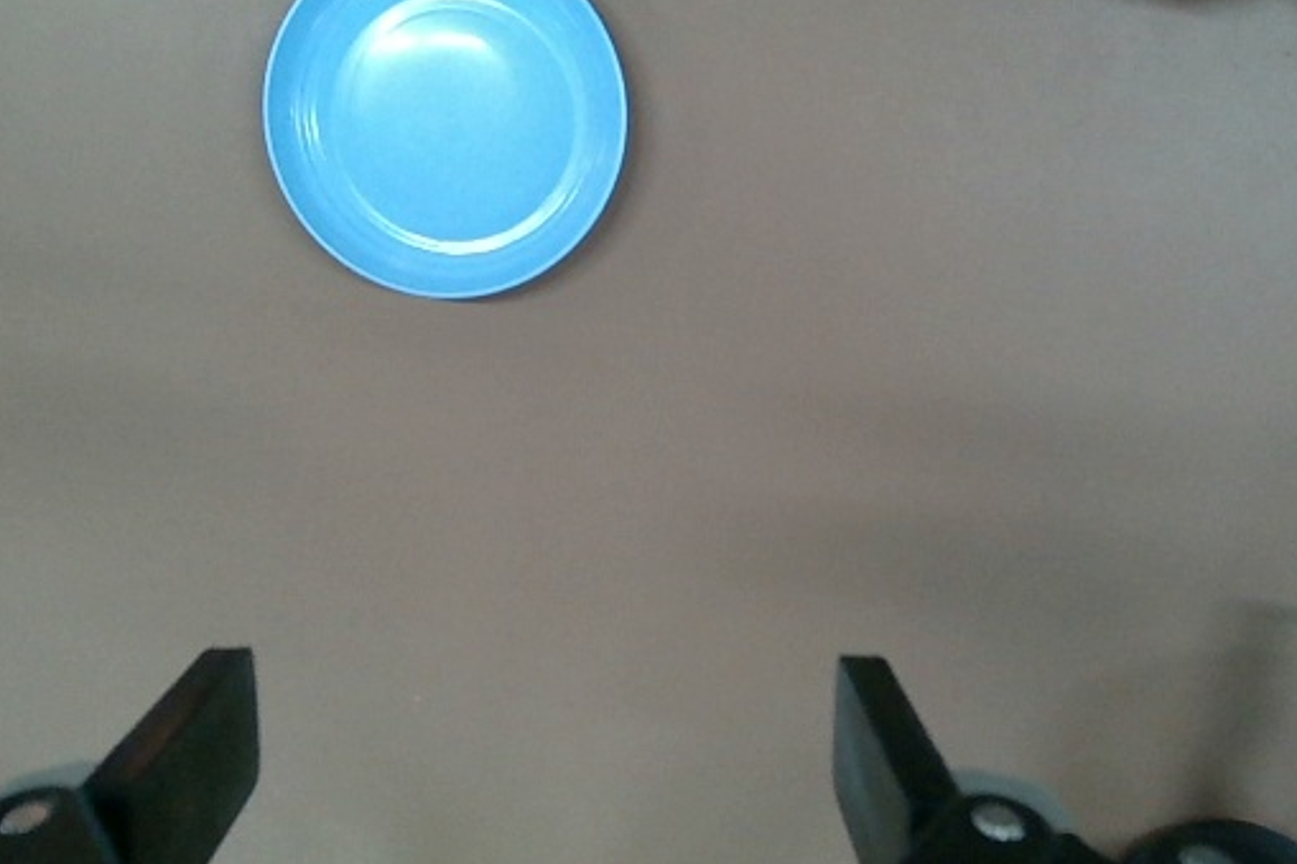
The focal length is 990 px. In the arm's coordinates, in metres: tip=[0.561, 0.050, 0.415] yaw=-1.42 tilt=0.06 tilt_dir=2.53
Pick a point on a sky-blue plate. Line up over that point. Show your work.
Sky-blue plate: at (444, 113)
Spot straight below the gripper: (625, 308)
Offset right in the picture ~ -0.099 m
Offset up in the picture ~ 0.112 m
Picture right, in the arm's axes = (cos(yaw), sin(yaw)) = (cos(-1.42), sin(-1.42)) = (0.150, -0.989)
Picture up, in the arm's axes = (-sin(yaw), cos(yaw)) = (0.989, 0.150)
Move = offset right * picture right + offset up * picture up = -0.099 * (0.150, -0.989) + 0.112 * (0.989, 0.150) = (0.096, 0.115) m
Target = tip + move = (0.561, 0.050) + (0.096, 0.115) = (0.657, 0.165) m
Distance to move = sqrt(0.096**2 + 0.115**2) = 0.150 m
Lined up to begin with (within 0.02 m)? 0.150 >= 0.02, so no
